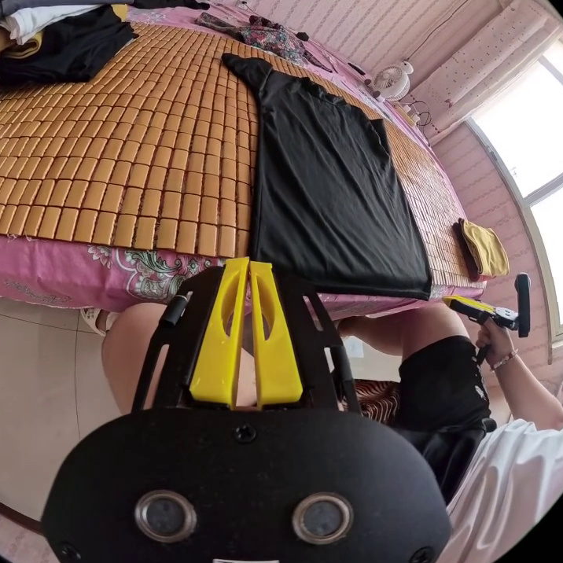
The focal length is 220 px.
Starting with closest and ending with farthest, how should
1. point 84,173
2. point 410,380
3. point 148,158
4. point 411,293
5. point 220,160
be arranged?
point 84,173
point 148,158
point 220,160
point 410,380
point 411,293

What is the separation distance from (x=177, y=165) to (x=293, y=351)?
0.28m

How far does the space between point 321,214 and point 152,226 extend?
0.25 meters

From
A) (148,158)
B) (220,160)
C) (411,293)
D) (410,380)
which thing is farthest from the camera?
(411,293)

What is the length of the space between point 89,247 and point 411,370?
0.56 metres

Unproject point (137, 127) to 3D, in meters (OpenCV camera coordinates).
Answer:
(-0.203, -0.218, 0.221)

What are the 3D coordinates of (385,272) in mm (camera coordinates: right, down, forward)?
(193, -14, 388)

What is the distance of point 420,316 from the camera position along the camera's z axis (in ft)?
1.69

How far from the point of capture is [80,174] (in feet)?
0.56

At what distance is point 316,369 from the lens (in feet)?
0.24

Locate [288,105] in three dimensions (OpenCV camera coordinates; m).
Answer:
(0.029, -0.408, 0.416)

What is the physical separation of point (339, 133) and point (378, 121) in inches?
10.82

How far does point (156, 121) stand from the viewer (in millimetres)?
240

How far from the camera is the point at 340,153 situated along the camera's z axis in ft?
1.45

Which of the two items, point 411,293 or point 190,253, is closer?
point 190,253

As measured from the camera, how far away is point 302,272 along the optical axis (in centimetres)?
29.4

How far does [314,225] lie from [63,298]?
1.261 feet

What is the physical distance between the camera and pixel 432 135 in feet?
4.40

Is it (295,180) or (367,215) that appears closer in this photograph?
(295,180)

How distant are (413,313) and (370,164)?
40.9 cm

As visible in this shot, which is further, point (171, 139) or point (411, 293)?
point (411, 293)

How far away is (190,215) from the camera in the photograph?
0.761ft

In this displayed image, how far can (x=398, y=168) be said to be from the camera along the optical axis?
63.4 cm
